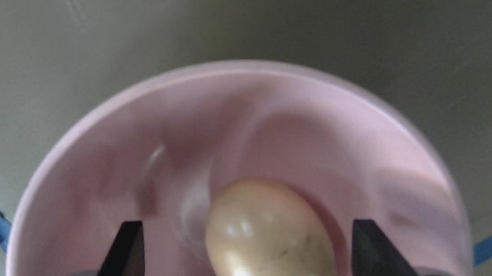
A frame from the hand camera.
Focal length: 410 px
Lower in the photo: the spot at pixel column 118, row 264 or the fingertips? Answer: In the photo, the spot at pixel column 118, row 264 appears lower than the fingertips.
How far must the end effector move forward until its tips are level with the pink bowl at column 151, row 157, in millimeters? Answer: About 15 millimeters along the axis.
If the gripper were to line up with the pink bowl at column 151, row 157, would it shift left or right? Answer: I'm going with left.
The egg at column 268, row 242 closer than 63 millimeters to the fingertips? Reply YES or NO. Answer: YES
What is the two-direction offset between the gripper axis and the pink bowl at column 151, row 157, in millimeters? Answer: Shift 39 millimeters to the left and 27 millimeters up.
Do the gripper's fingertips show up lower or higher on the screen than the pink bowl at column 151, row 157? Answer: The gripper's fingertips are lower in the image.
